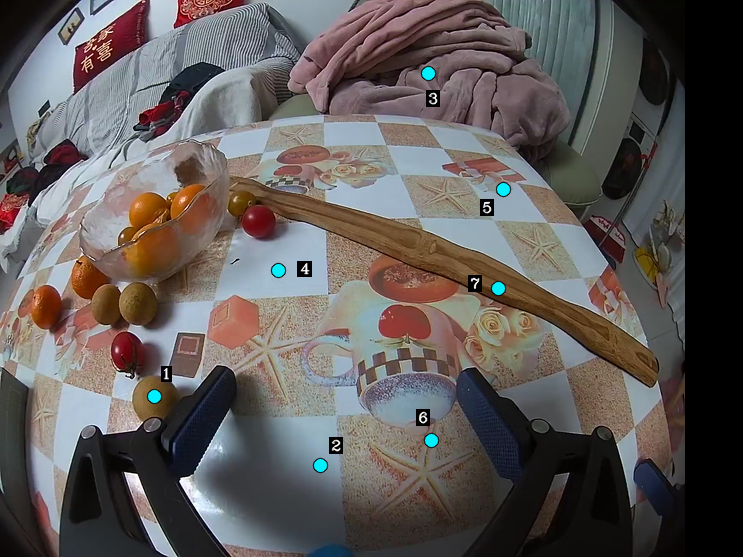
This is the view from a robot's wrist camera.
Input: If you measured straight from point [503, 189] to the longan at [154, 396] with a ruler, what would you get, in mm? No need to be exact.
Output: 303 millimetres
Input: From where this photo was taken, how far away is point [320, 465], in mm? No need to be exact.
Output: 91 millimetres
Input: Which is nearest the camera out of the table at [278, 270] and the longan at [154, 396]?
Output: The longan
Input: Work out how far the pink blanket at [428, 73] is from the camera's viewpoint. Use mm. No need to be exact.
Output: 407 millimetres
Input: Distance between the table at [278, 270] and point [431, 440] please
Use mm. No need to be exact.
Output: 120 millimetres
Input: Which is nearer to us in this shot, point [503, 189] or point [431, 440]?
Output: Point [431, 440]
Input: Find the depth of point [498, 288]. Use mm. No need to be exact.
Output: 131 millimetres
